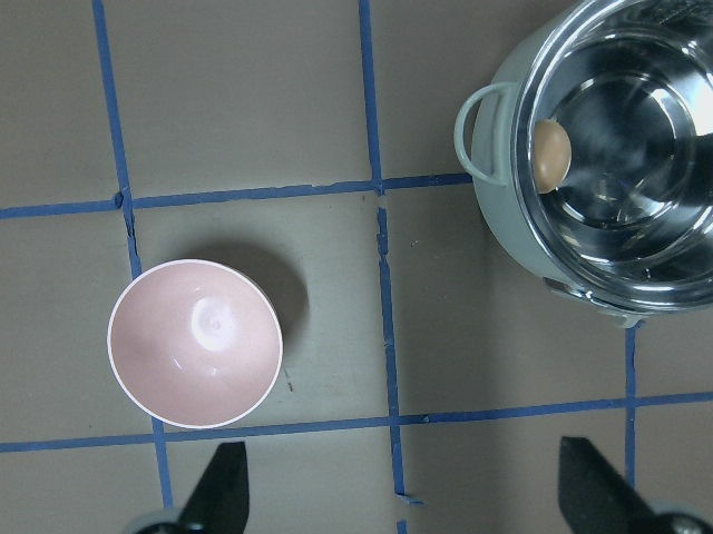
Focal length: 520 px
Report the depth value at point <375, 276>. Somewhere near 50.2 cm.
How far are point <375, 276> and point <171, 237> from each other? That's roughly 20.0 cm.
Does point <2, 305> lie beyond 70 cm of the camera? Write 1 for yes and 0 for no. 0
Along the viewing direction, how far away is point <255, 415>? Approximately 52.3 cm.
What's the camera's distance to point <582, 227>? It's roughly 45.7 cm from the lens.
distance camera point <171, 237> The camera is 49.5 cm from point <171, 237>.
